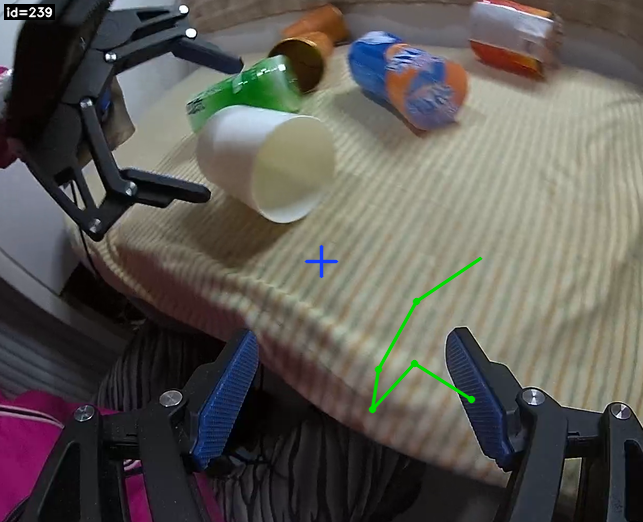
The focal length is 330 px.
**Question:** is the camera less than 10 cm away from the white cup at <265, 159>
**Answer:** No.

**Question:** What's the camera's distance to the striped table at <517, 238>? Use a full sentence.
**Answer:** In this image, the depth of the striped table at <517, 238> is roughly 17.1 cm.

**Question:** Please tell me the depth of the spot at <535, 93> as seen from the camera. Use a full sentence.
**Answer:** The depth of the spot at <535, 93> is 24.0 cm.

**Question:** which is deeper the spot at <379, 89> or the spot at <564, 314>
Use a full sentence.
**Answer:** When the spot at <379, 89> and the spot at <564, 314> are compared by camera distance, the farther is the spot at <379, 89>.

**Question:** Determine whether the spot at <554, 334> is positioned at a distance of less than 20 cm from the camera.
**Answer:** Yes.

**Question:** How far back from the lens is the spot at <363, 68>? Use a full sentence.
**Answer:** The spot at <363, 68> has a depth from the camera of 26.0 cm.

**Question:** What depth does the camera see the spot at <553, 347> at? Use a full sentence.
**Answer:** Measured from the camera, the spot at <553, 347> is 13.0 cm away.

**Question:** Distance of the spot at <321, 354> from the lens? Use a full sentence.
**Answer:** From the look of it, the spot at <321, 354> is 17.2 cm from the camera.

